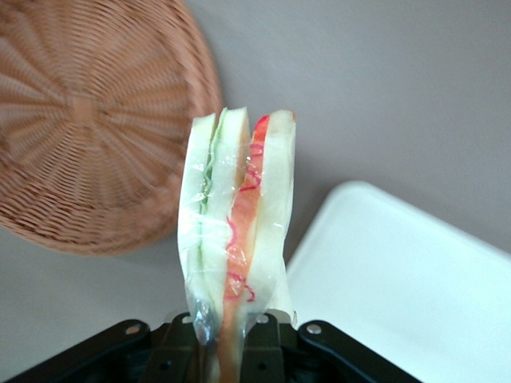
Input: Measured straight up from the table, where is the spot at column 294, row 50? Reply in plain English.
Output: Measured up from the table, the spot at column 294, row 50 is at 0.0 inches.
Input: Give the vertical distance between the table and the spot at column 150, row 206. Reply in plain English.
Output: The spot at column 150, row 206 is 0.9 inches above the table.
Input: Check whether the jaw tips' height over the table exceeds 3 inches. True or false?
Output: true
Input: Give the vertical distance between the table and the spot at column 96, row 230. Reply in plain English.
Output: Relative to the table, the height of the spot at column 96, row 230 is 1.3 inches.
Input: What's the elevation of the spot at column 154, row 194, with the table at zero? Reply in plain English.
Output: Measured up from the table, the spot at column 154, row 194 is at 0.6 inches.
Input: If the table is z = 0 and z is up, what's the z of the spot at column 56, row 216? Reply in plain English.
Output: The spot at column 56, row 216 is 1.1 inches above the table.
